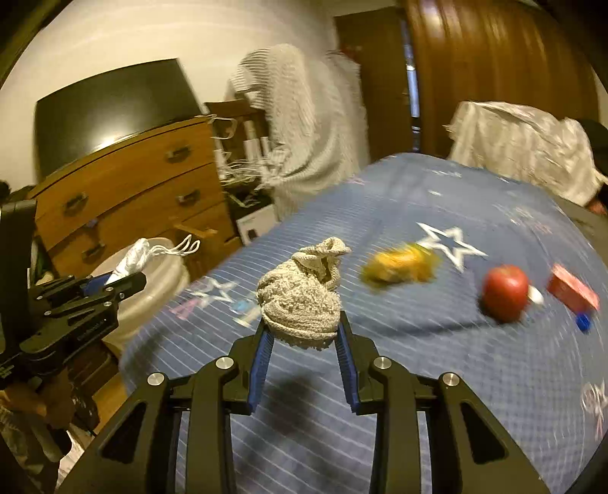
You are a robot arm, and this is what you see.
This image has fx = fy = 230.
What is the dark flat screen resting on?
The dark screen is on top of the wooden chest of drawers.
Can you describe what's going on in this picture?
A black gripper holds a bundled beige cloth above a bed with a blue patterned cover, in a room with wooden furniture and a few small objects lying on the bed.
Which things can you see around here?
I can see a bed with a blue cover, a bundled beige cloth, a red apple, a yellow item, a pinkish-red box, a wooden chest of drawers, a dark screen and black grippers.
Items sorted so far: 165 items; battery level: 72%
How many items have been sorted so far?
So far, 165 items have been sorted.
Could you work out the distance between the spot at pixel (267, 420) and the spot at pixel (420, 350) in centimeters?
16.1
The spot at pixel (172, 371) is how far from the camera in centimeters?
19.9
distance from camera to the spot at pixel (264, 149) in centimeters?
125.0
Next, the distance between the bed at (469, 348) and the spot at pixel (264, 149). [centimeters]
135.6
